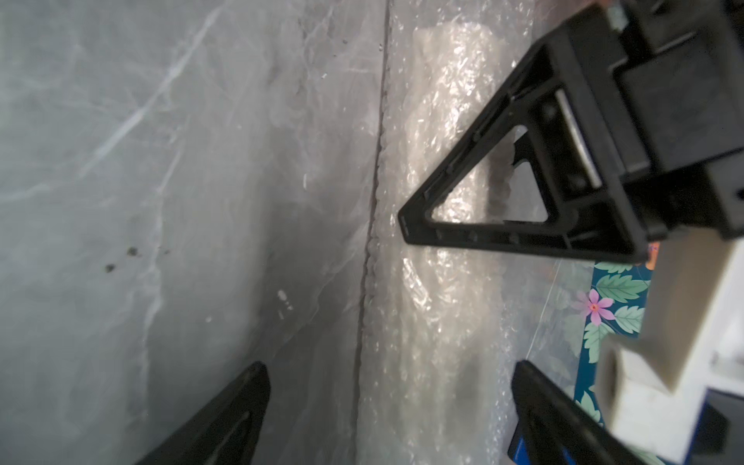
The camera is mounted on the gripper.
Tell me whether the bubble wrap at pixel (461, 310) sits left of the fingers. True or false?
False
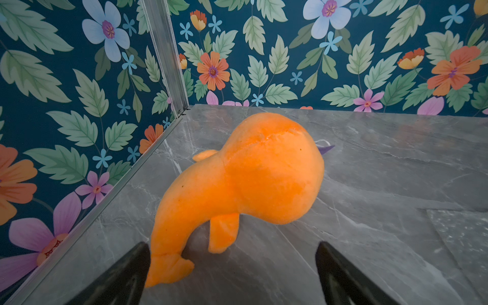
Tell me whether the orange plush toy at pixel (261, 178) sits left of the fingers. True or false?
False
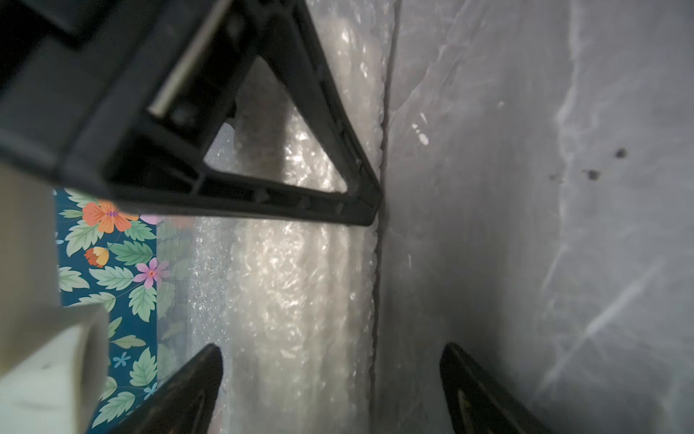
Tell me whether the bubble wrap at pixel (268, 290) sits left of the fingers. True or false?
True
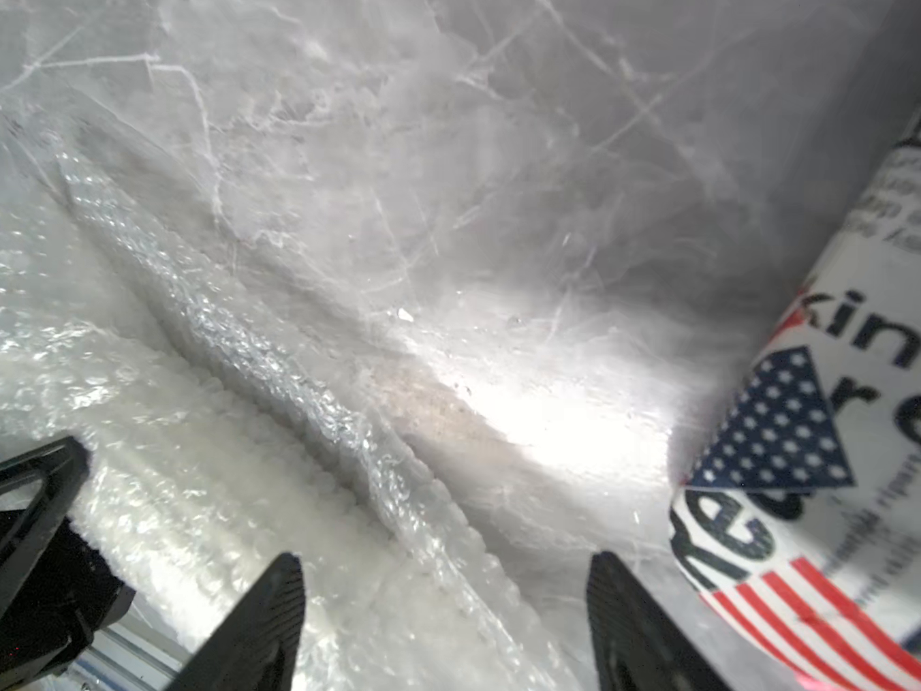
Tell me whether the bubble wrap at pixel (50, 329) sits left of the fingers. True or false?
True
